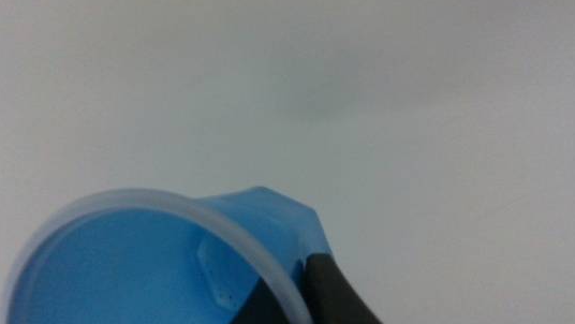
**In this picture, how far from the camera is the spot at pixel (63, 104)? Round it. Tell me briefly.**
About 28 cm from the camera.

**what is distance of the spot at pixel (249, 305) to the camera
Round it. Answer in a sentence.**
I'd say 9 cm.

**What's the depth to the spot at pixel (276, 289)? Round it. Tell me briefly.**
10 cm.

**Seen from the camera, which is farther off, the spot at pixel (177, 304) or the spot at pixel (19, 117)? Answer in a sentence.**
The more distant is the spot at pixel (19, 117).

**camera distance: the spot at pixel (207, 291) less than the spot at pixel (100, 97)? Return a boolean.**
True

